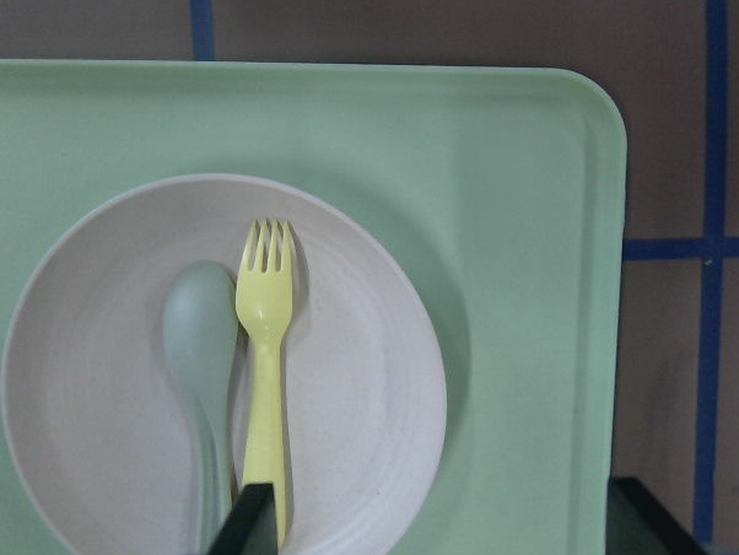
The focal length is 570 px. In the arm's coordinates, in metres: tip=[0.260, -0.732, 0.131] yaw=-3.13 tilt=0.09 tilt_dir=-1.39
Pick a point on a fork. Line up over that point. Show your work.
Fork: pixel (263, 295)
Spot straight below the gripper: (426, 406)
Error right in the image ≈ -0.072 m
Error up in the image ≈ 0.056 m
Image right, in the arm's axes = (cos(yaw), sin(yaw)) = (cos(-3.13), sin(-3.13)) = (-1.000, -0.012)
Image up, in the arm's axes = (-sin(yaw), cos(yaw)) = (0.012, -1.000)
Move = error right · image right + error up · image up = -0.072 · (-1.000, -0.012) + 0.056 · (0.012, -1.000) = (0.073, -0.055) m
Target = tip + move = (0.260, -0.732) + (0.073, -0.055) = (0.333, -0.787) m
Length of the move = √(0.073² + (-0.055)²) = 0.091 m
Lined up before moving (within 0.02 m)? 0.091 ≥ 0.02, so no
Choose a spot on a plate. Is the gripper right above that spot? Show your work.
Plate: pixel (93, 410)
Spot straight below the gripper: (426, 406)
Error right in the image ≈ -0.161 m
Error up in the image ≈ 0.002 m
Image right, in the arm's axes = (cos(yaw), sin(yaw)) = (cos(-3.13), sin(-3.13)) = (-1.000, -0.012)
Image up, in the arm's axes = (-sin(yaw), cos(yaw)) = (0.012, -1.000)
Move = error right · image right + error up · image up = -0.161 · (-1.000, -0.012) + 0.002 · (0.012, -1.000) = (0.161, 0.000) m
Target = tip + move = (0.260, -0.732) + (0.161, 0.000) = (0.421, -0.732) m
Length of the move = √(0.161² + 0.000²) = 0.161 m
Lined up (within 0.02 m)? 0.161 ≥ 0.02, so no
